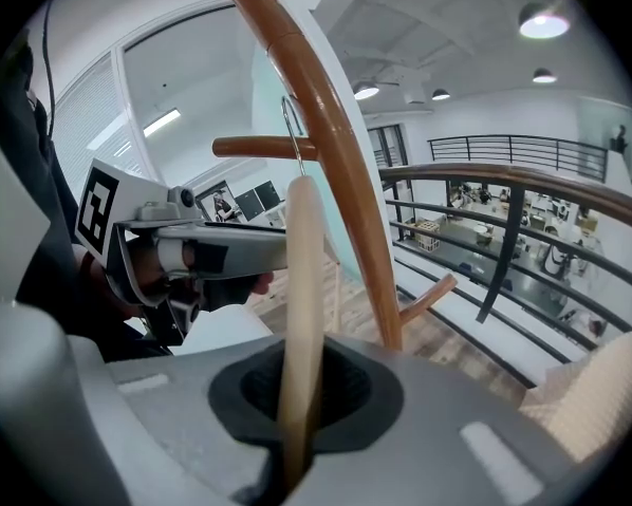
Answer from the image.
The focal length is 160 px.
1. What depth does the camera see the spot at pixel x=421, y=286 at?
That's 118 centimetres.
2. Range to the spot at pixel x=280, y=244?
Roughly 12 centimetres.
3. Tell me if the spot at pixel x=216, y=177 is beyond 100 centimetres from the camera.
yes
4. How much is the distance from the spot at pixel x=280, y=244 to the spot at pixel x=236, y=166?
About 337 centimetres.
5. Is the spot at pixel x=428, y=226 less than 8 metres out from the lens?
yes
